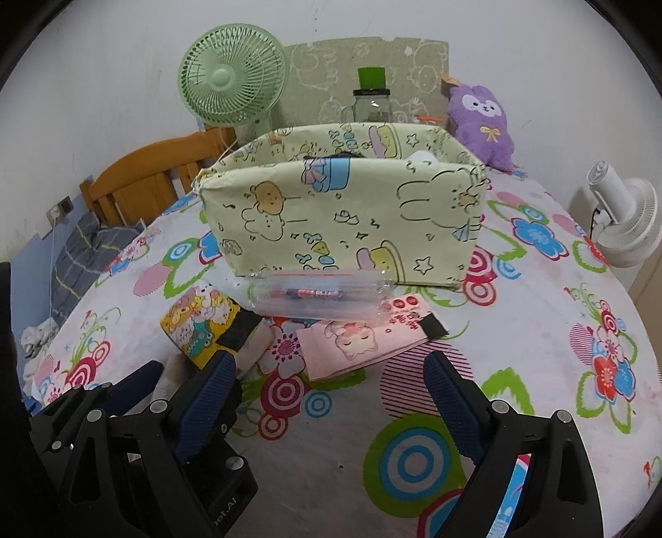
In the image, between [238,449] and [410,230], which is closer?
[238,449]

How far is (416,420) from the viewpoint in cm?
11.6

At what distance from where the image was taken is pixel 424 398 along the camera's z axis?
12.5 cm

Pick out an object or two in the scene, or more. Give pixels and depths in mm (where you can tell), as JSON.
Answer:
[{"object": "white fan", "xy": [621, 215]}, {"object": "pink cartoon packet", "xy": [364, 339], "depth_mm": 147}, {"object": "pale green cartoon storage box", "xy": [343, 219], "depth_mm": 155}]

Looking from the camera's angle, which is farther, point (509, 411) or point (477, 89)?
point (477, 89)

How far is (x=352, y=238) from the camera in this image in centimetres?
16.4

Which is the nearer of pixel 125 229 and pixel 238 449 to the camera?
pixel 238 449

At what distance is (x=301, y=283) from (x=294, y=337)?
36 millimetres

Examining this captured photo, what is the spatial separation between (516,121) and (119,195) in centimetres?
137.8

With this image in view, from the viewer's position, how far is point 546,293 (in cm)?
16.2

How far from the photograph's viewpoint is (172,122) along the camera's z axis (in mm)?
554

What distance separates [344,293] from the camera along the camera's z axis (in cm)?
15.6

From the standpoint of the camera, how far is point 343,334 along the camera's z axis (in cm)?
15.2

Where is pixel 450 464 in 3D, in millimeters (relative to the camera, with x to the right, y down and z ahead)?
(61, 92, 94)

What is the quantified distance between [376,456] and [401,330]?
0.246 ft

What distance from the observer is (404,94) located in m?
0.451

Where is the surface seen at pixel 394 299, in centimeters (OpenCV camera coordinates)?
(4.5, 1.1, 17.2)

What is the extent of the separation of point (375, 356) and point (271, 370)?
6.5cm
